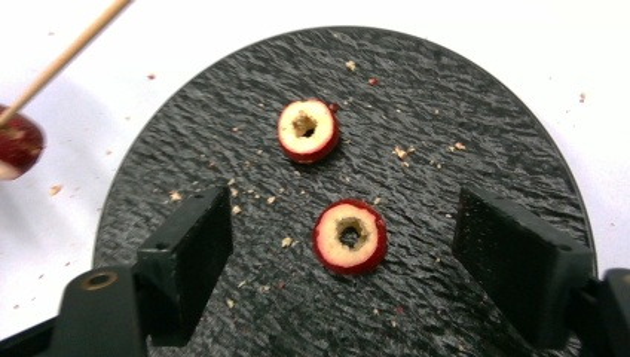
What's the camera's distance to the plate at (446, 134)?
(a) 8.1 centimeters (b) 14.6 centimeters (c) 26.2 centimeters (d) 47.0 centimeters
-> (b)
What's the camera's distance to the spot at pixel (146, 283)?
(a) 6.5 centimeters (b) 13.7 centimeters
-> (a)
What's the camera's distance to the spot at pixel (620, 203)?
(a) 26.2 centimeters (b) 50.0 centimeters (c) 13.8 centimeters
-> (c)
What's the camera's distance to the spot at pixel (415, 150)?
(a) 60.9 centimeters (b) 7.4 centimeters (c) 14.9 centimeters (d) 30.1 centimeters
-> (c)
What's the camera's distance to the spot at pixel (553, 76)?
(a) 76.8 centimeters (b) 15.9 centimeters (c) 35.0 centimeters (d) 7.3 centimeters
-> (b)
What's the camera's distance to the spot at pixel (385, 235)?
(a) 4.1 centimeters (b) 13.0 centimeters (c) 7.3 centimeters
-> (b)
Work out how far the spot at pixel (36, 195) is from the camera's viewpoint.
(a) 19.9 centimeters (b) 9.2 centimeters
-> (a)
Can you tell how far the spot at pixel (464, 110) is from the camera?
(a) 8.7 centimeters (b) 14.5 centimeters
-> (b)
